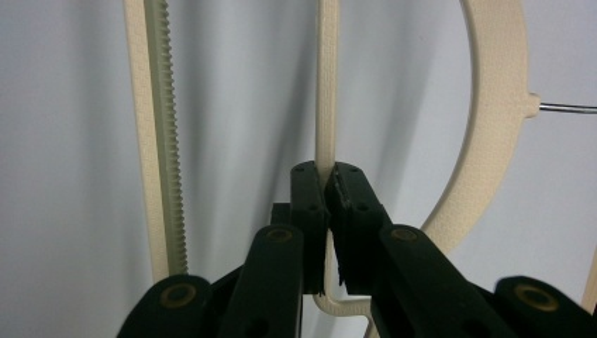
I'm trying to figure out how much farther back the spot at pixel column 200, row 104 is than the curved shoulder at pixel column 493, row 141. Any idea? 6.1 cm.
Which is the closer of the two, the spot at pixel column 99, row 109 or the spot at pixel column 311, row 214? The spot at pixel column 311, row 214.
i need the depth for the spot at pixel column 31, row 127 12.4 cm.
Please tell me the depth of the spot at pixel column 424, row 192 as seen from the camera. 20.5 cm.
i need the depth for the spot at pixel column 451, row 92 20.1 cm.
